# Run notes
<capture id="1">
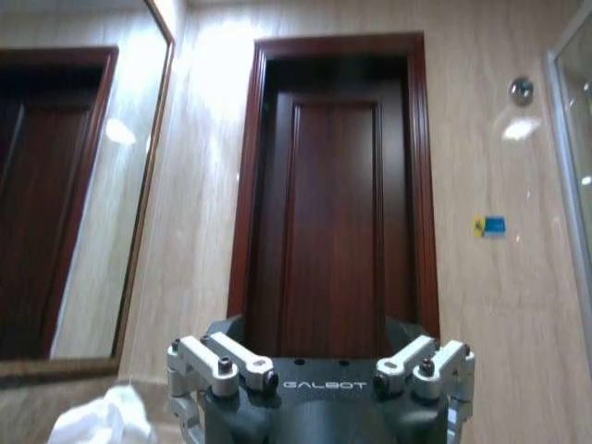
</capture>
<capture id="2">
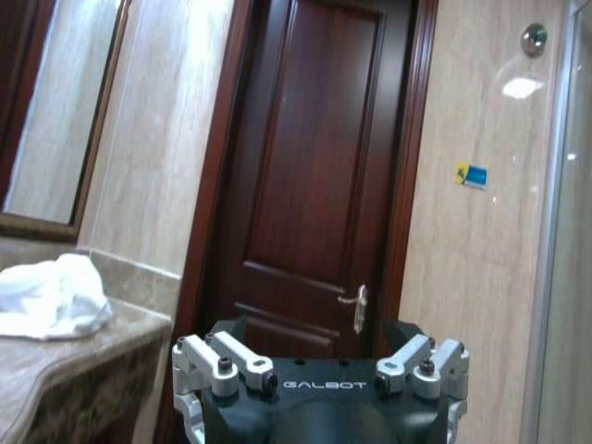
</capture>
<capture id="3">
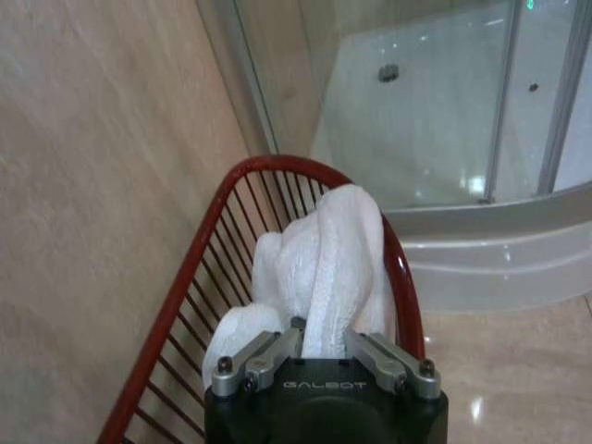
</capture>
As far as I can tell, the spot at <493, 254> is 0.52 m from the camera.
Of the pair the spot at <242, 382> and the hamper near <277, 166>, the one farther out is the hamper near <277, 166>.
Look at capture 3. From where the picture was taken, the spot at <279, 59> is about 0.46 m away.
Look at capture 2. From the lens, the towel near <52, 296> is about 0.74 m away.
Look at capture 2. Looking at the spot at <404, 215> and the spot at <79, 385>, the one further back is the spot at <404, 215>.
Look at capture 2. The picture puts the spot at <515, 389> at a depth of 1.08 m.
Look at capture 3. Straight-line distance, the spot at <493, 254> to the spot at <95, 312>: 0.58 m.
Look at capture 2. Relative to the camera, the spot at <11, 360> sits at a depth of 0.56 m.
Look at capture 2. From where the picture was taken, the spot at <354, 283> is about 1.24 m away.
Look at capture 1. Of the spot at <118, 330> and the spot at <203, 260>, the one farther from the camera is the spot at <203, 260>.
